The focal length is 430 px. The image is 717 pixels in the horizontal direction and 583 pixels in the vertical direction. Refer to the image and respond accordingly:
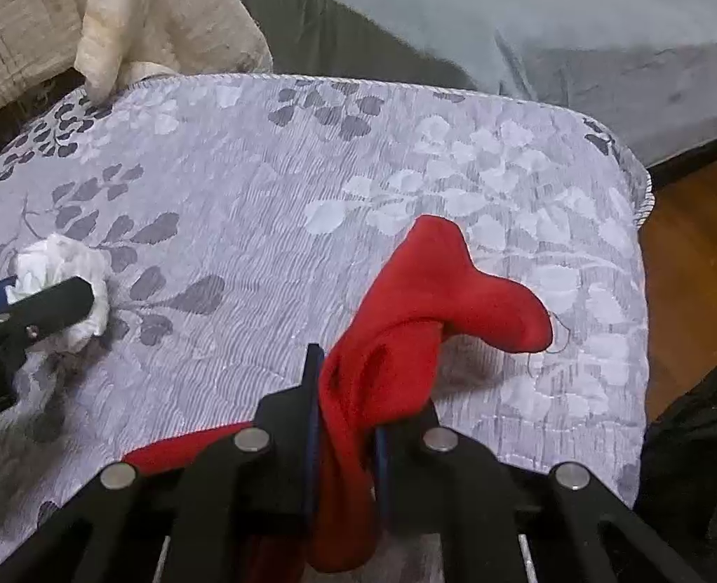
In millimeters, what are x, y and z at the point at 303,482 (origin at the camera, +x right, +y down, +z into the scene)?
(-10, 35, 74)

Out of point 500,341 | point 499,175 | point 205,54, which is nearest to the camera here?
point 500,341

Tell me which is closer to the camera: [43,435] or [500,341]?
[500,341]

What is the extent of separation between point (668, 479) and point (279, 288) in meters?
0.195

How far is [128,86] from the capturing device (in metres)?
0.364

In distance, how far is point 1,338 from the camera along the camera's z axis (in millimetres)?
109

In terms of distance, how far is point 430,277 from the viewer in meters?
0.123

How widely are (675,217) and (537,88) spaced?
2.184 feet

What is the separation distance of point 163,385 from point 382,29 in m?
0.618

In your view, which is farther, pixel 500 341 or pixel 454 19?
pixel 454 19

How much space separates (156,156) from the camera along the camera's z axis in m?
0.279

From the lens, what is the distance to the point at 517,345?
0.447 ft

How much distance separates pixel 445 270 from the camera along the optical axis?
128 mm

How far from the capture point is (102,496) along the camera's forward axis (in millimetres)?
60

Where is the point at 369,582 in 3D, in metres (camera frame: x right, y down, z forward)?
(0.005, 0.099, 0.122)

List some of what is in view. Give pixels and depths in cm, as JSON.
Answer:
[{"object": "wad", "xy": [65, 264], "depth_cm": 16.5}, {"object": "red cloth", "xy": [412, 313], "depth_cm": 10.7}, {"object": "bedspread", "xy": [272, 187], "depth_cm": 24.4}]

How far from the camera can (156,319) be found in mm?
194

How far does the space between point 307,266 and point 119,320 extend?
101 mm
